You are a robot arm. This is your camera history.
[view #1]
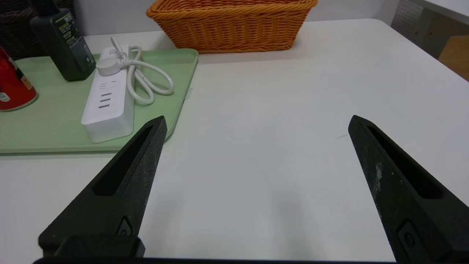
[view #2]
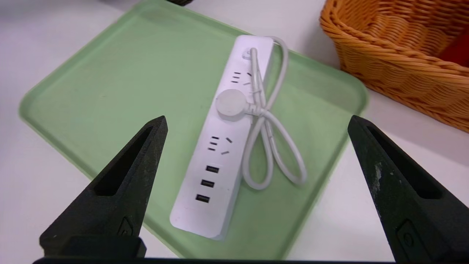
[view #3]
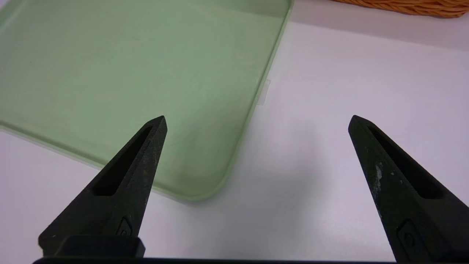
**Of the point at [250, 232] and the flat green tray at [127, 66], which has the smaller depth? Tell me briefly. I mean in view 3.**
The point at [250, 232], by the look of it.

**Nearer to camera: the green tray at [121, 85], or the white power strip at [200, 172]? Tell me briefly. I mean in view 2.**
The white power strip, it seems.

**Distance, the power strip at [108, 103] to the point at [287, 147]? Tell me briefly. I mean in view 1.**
I get 226 mm.

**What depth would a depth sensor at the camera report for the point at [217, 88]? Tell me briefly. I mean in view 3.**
Its depth is about 247 mm.

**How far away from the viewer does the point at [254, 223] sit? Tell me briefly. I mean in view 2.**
Looks like 227 mm.

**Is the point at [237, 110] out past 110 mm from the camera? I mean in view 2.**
yes

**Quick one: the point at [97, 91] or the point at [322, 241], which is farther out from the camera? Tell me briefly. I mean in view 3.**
The point at [97, 91], by depth.

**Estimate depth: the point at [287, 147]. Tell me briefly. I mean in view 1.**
Close to 263 mm.

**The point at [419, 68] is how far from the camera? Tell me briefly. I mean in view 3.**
Its depth is about 232 mm.

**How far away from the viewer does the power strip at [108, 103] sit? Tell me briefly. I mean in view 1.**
About 296 mm.

